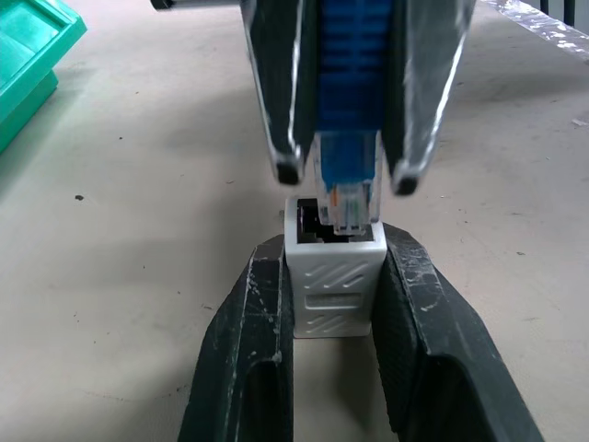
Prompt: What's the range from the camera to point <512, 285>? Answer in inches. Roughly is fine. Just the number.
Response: 4

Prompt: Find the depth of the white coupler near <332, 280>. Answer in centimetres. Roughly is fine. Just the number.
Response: 8

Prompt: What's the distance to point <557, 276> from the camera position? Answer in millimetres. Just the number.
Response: 93

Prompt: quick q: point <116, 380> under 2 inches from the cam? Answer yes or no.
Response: No.

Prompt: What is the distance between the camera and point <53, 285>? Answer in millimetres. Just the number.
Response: 106

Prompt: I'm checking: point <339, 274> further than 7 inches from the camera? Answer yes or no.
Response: No.

